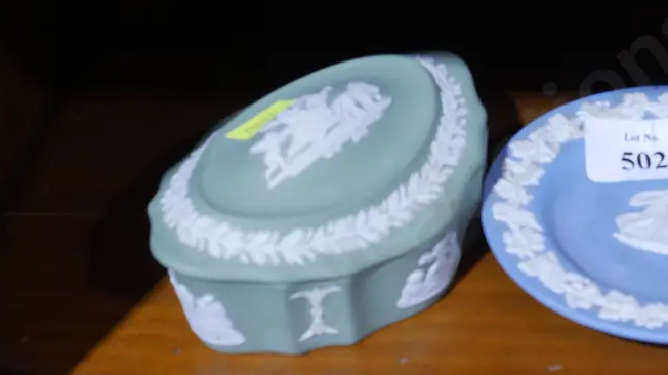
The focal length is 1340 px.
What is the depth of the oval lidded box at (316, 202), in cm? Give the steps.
Edge pixels: (147, 204), (479, 202)
Real size ≈ 9.8 cm
Size in pixels = √((479 - 147)² + (204 - 202)²) = 332 px
Depth = focal length × real size / size in pixels = 1340 × 9.8 / 332 = 39.6 cm
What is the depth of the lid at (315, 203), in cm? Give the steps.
Edge pixels: (150, 247), (485, 112)
Real size ≈ 10.4 cm
Size in pixels = √((485 - 150)² + (247 - 112)²) = 361 px
Depth = focal length × real size / size in pixels = 1340 × 10.4 / 361 = 38.6 cm
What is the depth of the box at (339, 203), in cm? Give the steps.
Edge pixels: (150, 203), (480, 203)
Real size ≈ 9.7 cm
Size in pixels = 480 - 150 = 330 px
Depth = focal length × real size / size in pixels = 1340 × 9.7 / 330 = 39.4 cm
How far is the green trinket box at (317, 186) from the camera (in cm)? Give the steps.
Edge pixels: (147, 207), (479, 207)
Real size ≈ 9.8 cm
Size in pixels = 479 - 147 = 332 px
Depth = focal length × real size / size in pixels = 1340 × 9.8 / 332 = 39.6 cm
